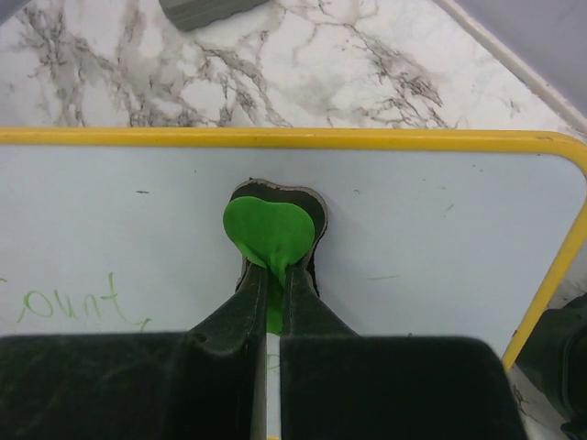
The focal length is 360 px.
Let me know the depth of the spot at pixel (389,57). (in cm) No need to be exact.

~37 centimeters

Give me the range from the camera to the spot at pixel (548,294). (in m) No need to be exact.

~0.15 meters

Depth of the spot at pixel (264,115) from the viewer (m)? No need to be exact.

~0.38 meters

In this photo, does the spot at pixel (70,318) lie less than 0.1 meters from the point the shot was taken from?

No

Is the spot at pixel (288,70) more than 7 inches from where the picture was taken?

Yes

